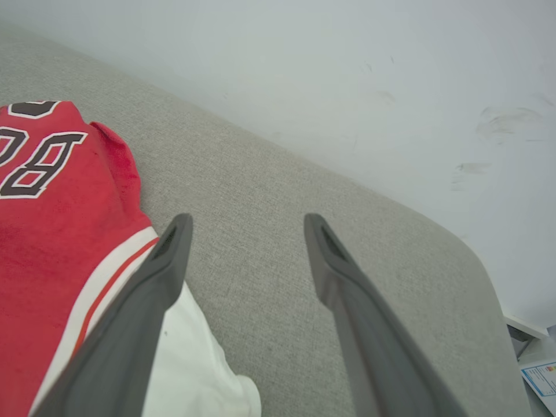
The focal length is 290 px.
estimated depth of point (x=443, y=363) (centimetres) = 27.2
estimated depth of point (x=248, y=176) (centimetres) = 32.4
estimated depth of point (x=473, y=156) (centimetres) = 53.5
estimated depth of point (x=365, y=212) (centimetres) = 37.3
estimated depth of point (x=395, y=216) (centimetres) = 40.1
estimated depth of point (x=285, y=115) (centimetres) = 56.2
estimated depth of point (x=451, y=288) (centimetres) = 34.6
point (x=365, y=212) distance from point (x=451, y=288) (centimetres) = 12.7
